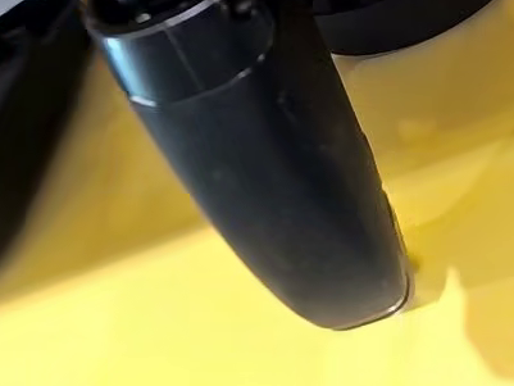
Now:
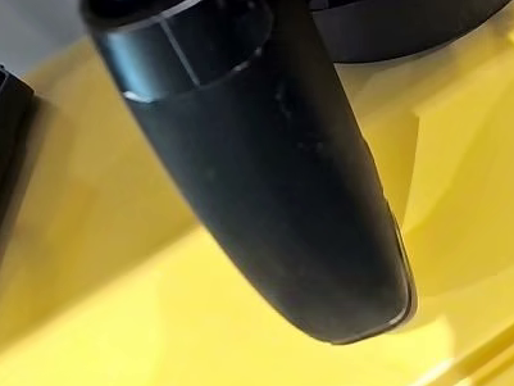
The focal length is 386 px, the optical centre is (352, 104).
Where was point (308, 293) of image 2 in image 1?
on the gripper
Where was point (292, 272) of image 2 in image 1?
on the gripper
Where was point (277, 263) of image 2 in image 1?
on the gripper
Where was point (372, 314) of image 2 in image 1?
on the gripper
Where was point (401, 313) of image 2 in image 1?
on the gripper
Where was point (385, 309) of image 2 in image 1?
on the gripper
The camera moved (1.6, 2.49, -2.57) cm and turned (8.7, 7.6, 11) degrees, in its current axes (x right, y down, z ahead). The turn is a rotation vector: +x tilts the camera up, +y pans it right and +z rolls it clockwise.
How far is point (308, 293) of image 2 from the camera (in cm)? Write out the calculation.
Match in image 1: it moves with the camera, so can't triangulate
Depth: about 7.4 cm
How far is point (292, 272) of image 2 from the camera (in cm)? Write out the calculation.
Match in image 1: it moves with the camera, so can't triangulate
Depth: about 7.2 cm
